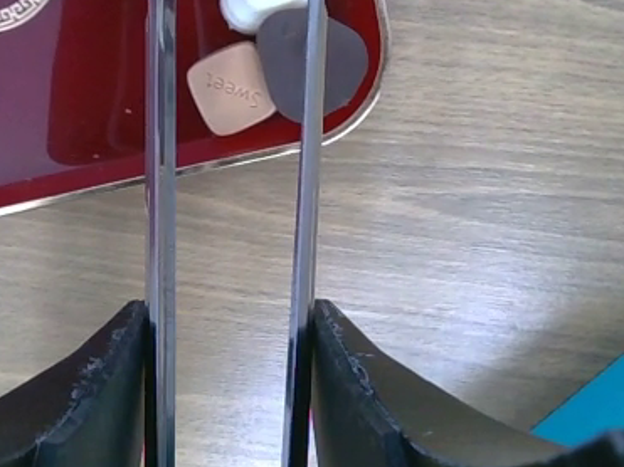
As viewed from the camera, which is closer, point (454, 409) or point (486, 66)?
point (454, 409)

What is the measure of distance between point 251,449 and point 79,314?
8.1cm

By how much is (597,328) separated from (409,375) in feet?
0.532

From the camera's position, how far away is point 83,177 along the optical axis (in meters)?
0.209

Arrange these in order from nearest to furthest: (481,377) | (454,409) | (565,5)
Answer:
(454,409) < (565,5) < (481,377)

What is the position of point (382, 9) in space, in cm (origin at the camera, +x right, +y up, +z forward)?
(2.0, 6.5, 19.3)

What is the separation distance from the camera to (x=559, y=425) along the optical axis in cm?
23.9

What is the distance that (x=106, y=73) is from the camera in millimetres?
210

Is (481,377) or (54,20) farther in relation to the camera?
(481,377)

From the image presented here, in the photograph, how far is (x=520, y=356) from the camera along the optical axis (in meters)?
0.242

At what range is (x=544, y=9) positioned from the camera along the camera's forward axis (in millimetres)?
217

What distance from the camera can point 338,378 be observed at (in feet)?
0.353

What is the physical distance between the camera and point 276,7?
0.197m

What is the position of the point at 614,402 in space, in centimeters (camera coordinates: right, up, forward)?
(9.9, -5.6, 22.8)

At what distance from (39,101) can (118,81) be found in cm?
2.8

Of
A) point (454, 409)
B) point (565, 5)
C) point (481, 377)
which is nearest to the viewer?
point (454, 409)

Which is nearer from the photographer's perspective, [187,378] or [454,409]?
[454,409]

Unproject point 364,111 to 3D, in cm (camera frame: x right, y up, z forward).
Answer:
(1.5, 3.6, 20.0)

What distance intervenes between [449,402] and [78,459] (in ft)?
0.166

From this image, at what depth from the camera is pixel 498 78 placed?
0.221 m

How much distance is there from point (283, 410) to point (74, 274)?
9.2 cm

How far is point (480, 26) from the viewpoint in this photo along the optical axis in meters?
0.217

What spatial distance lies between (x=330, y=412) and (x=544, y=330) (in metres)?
0.147
